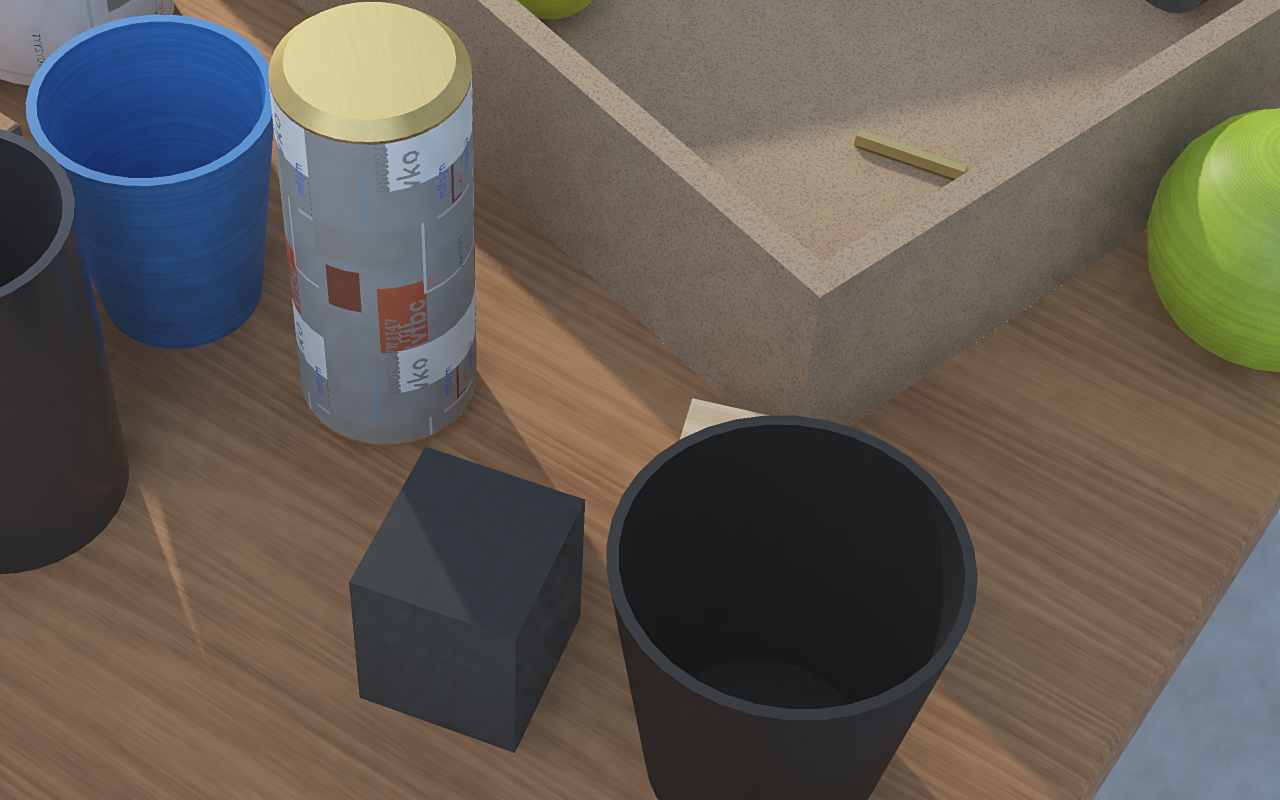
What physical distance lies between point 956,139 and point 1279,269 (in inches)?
5.64

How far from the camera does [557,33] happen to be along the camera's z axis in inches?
31.92

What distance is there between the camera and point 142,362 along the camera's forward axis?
713 millimetres

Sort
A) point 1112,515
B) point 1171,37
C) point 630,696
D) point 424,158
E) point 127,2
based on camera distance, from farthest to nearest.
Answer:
1. point 1171,37
2. point 127,2
3. point 1112,515
4. point 630,696
5. point 424,158

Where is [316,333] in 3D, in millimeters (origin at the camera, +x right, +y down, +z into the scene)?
(-92, -19, 662)

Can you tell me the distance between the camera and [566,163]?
71.9cm

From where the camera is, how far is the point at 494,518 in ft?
2.010

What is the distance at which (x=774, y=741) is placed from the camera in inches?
21.54

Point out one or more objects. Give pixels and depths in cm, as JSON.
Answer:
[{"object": "block", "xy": [468, 598], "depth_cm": 59.6}]

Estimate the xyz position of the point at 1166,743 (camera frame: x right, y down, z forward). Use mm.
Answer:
(390, 255, 1727)

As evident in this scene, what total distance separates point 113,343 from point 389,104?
0.165 meters

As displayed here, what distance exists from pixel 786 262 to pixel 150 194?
0.178m

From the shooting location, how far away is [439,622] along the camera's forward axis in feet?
1.956

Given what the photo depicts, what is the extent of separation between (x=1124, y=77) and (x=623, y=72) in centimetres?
18.1

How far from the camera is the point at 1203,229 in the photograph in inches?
27.11

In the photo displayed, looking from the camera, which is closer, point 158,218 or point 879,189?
point 158,218

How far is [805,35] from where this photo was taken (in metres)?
0.816

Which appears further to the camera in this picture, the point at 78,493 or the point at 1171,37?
the point at 1171,37
